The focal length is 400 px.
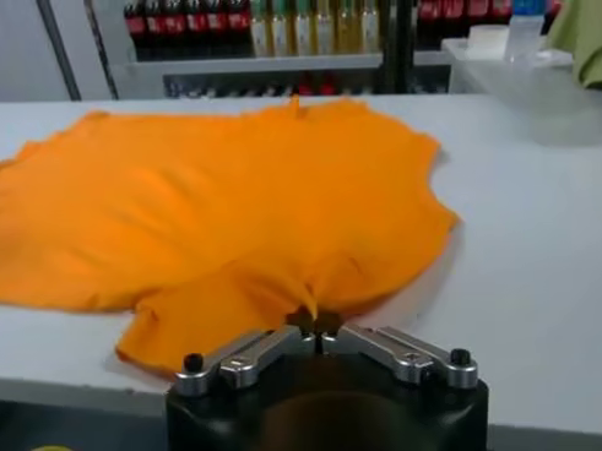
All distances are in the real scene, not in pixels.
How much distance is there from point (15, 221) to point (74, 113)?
1.254 feet

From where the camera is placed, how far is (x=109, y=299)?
0.30 metres

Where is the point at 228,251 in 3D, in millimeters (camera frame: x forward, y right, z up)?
(338, -61, -22)

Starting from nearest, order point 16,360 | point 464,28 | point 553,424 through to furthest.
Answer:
point 553,424 < point 16,360 < point 464,28

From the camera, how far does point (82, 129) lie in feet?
2.06

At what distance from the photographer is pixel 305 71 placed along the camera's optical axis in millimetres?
1508

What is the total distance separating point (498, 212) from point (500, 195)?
0.03 m

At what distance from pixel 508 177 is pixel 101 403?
0.42 meters

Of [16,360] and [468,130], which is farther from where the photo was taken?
[468,130]

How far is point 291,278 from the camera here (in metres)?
0.28

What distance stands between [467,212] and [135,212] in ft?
1.06

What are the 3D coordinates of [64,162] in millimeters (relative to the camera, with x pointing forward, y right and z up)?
(520, -307, 82)

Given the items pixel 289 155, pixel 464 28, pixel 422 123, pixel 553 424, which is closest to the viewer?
pixel 553 424

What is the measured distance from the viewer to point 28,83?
2.10 metres

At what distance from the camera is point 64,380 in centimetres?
24.6

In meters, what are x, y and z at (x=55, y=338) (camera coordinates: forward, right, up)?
(0.275, -0.169, -0.078)

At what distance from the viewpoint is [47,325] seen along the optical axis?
285 mm

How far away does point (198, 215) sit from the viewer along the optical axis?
39.1cm

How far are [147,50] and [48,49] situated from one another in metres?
0.96

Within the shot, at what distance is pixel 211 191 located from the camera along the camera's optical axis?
429 millimetres

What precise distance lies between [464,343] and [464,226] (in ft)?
0.45

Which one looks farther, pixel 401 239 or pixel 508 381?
pixel 401 239
